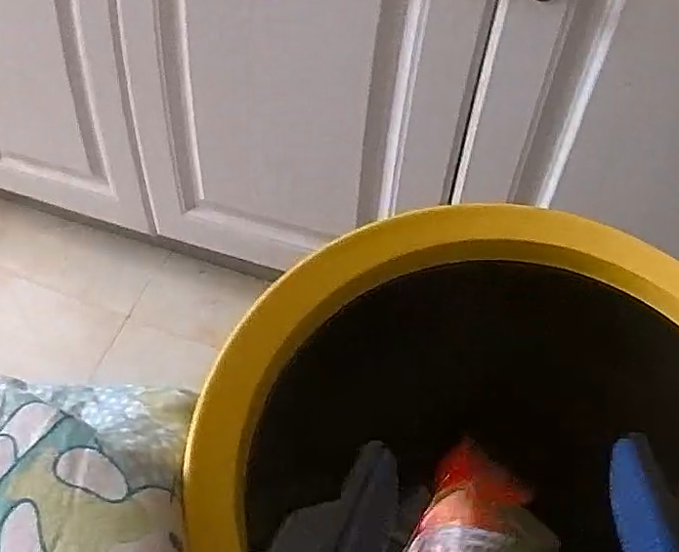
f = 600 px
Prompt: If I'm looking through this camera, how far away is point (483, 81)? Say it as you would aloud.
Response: fifty centimetres

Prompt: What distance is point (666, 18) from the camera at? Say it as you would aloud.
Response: thirty-nine centimetres

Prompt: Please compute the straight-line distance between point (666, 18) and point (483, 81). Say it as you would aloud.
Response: seventeen centimetres

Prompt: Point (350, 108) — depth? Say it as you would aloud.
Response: fifty-seven centimetres

